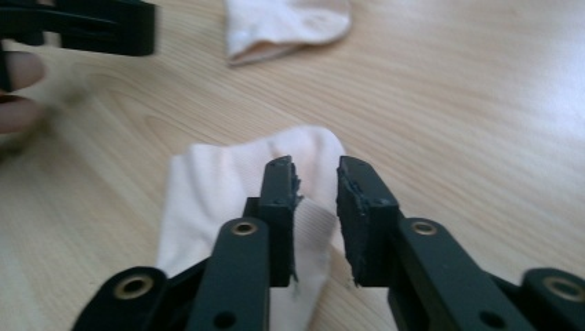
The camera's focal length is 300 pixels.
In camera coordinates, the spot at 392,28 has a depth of 22 cm.
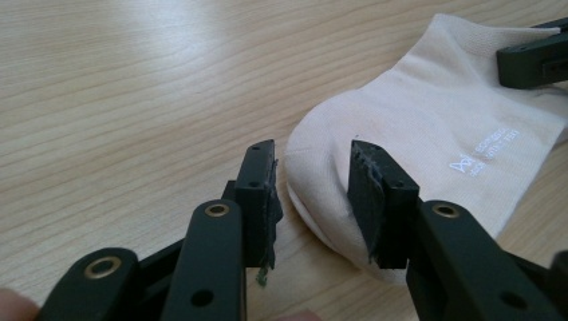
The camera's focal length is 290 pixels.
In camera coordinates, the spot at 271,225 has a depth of 8 cm.
